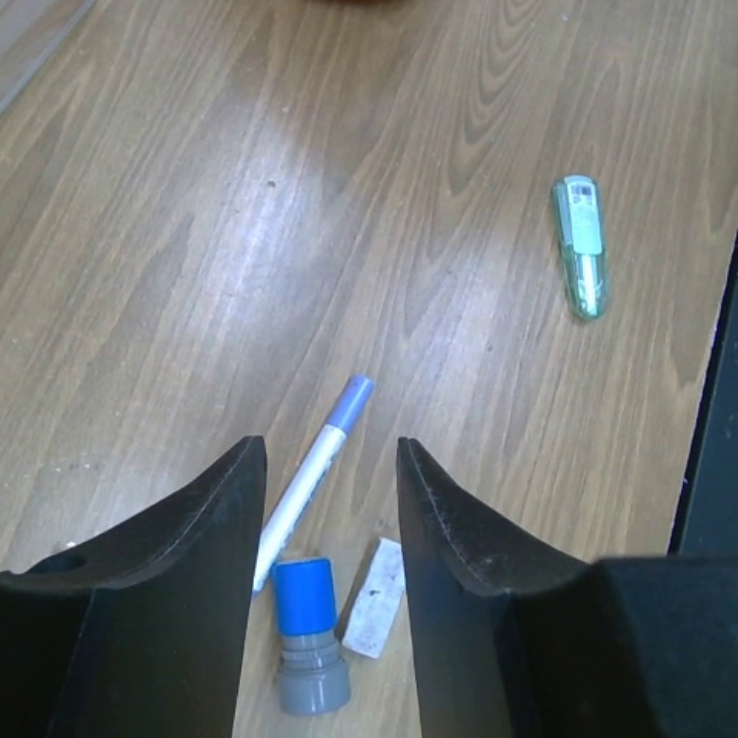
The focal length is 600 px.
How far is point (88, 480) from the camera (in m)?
0.283
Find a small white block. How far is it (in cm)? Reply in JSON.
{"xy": [377, 600], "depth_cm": 29.0}
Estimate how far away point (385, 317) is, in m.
0.327
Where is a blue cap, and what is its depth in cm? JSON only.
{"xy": [302, 583], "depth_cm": 27.0}
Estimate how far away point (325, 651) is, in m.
0.266
